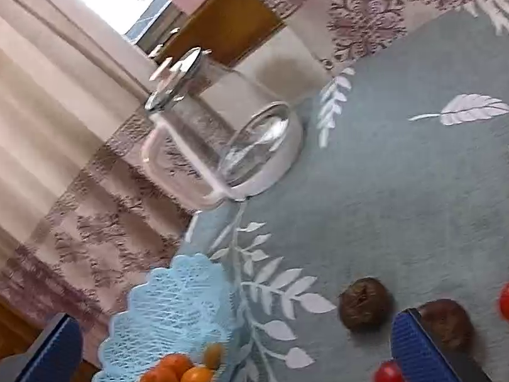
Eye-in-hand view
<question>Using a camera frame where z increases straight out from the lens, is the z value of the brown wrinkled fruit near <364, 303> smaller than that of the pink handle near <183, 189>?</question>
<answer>yes</answer>
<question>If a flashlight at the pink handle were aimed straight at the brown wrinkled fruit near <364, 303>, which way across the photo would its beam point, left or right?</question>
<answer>right</answer>
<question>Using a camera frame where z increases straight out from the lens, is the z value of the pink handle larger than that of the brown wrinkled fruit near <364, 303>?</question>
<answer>yes</answer>
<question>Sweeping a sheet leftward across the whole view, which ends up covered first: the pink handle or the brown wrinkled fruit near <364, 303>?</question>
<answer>the brown wrinkled fruit</answer>
